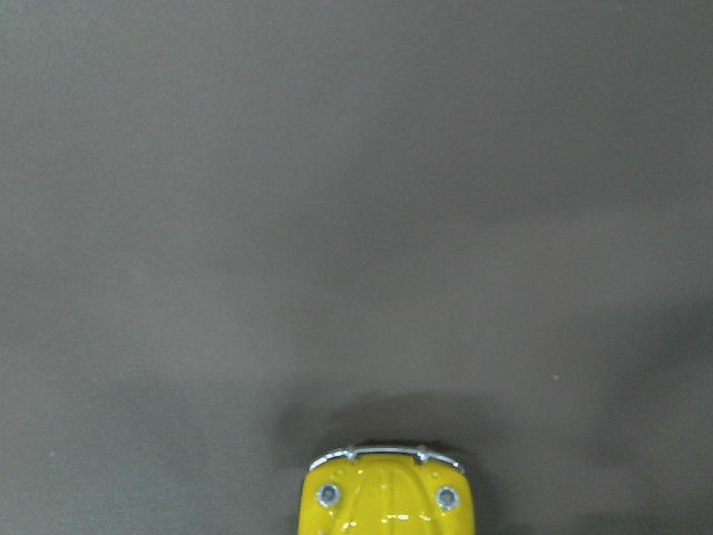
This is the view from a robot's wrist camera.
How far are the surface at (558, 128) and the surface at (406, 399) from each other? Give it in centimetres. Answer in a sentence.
The Euclidean distance from the surface at (558, 128) to the surface at (406, 399) measures 8.5 cm.
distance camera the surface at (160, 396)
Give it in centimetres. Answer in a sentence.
In camera coordinates, the surface at (160, 396) has a depth of 16.1 cm.
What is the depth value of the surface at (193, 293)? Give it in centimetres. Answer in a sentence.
Relative to the camera, the surface at (193, 293) sits at a depth of 15.1 cm.
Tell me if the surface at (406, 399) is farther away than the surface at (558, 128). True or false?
True.
